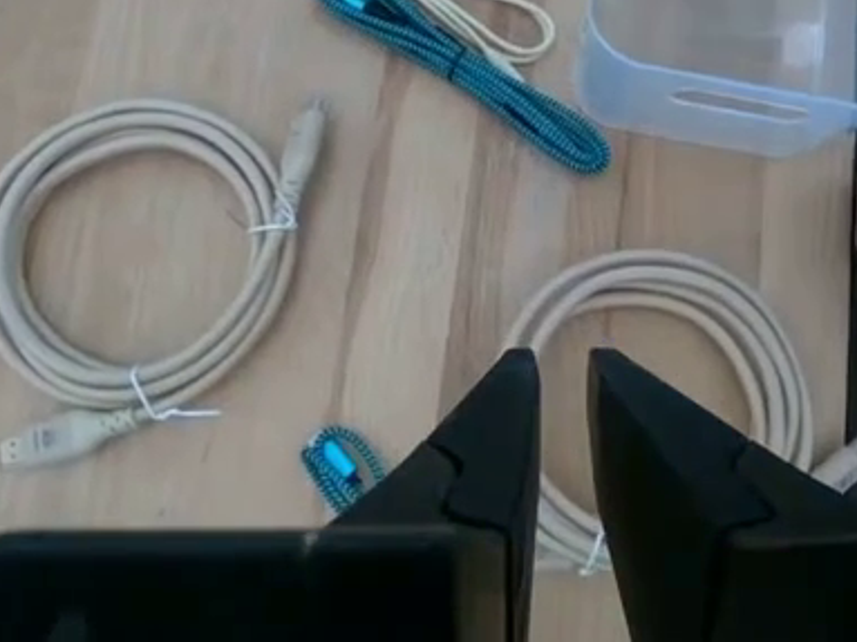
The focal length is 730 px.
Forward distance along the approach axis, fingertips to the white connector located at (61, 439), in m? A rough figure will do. 0.15
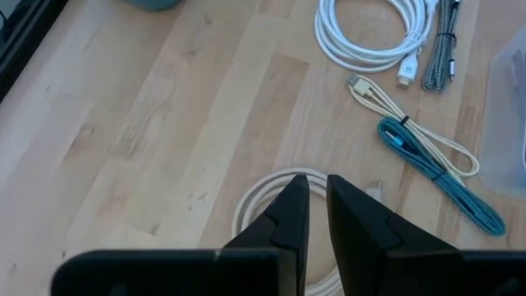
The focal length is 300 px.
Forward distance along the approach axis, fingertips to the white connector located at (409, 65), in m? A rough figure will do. 0.27
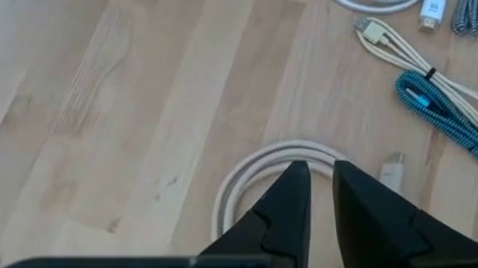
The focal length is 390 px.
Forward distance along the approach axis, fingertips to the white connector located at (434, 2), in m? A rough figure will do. 0.27
